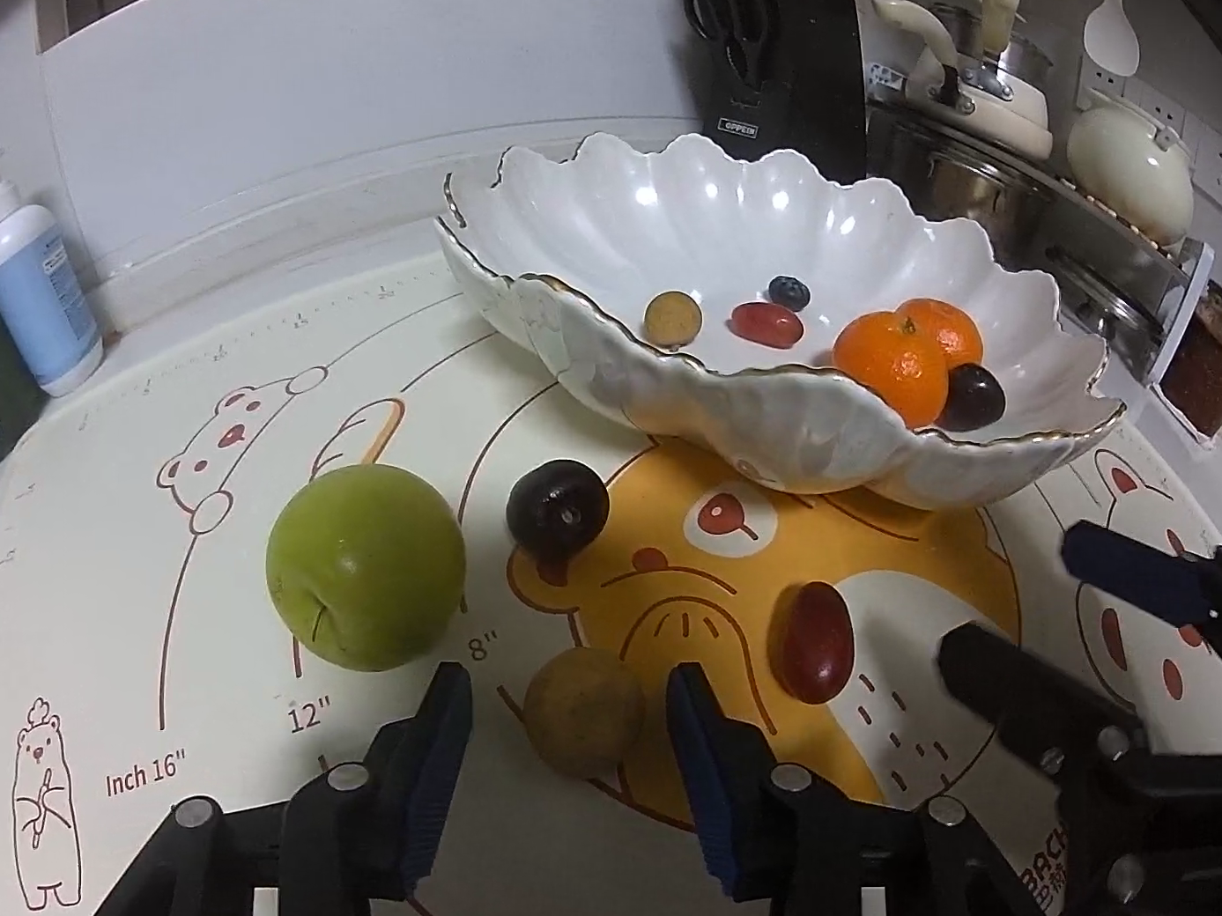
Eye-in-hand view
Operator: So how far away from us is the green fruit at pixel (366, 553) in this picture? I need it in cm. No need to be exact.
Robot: 11 centimeters.
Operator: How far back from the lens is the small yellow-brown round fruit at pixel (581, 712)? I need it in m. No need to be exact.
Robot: 0.10 meters.
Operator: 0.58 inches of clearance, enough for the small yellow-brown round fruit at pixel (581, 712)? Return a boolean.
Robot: False
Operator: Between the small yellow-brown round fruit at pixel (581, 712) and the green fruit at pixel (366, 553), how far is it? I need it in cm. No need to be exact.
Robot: 5 centimeters.
